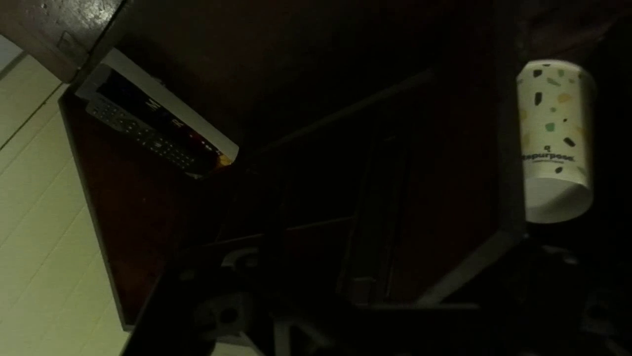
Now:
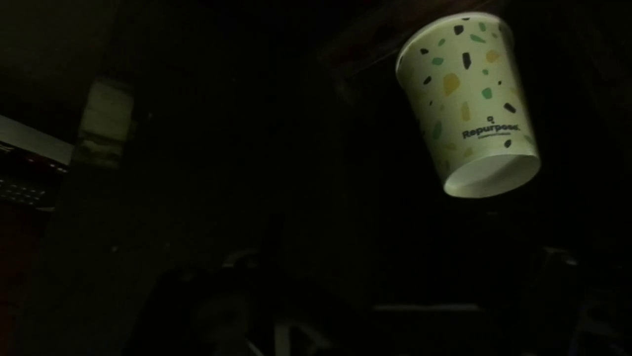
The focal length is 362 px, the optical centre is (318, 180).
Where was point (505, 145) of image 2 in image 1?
[556, 171]
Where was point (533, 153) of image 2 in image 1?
[583, 183]
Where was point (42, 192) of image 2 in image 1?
[192, 160]
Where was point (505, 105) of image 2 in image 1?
[565, 139]
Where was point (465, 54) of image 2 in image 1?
[538, 93]
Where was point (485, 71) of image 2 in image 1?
[552, 109]
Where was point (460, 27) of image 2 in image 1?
[539, 71]
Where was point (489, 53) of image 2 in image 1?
[561, 95]
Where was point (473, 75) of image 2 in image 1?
[541, 111]
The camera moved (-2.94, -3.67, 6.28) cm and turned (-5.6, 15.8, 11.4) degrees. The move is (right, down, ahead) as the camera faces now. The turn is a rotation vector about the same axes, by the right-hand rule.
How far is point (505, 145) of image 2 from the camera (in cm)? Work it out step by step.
Same point in image 1: (556, 171)
Lens distortion: small
Corrected for the turn = (556, 171) rotated by (5.6, -15.8, -11.4) degrees = (426, 106)
Parallax in x = 426 - 505 = -79 px
Pixels from centre = 426 - 318 = 108 px
Depth = (focal length × move right - pixels from centre × move ahead) / parallax = (362 × (-2.94) - 108 × 6.28) / (-79) = (-1064.28 - 678.24) / (-79) = -1742.52 / (-79) = 22.1 cm
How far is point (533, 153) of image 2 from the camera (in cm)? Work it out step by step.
Same point in image 1: (583, 183)
Lens distortion: small
Corrected for the turn = (583, 183) rotated by (5.6, -15.8, -11.4) degrees = (448, 113)
Parallax in x = 448 - 533 = -85 px
Pixels from centre = 448 - 318 = 130 px
Depth = (focal length × move right - pixels from centre × move ahead) / parallax = (362 × (-2.94) - 130 × 6.28) / (-85) = (-1064.28 - 816.4) / (-85) = -1880.68 / (-85) = 22.1 cm
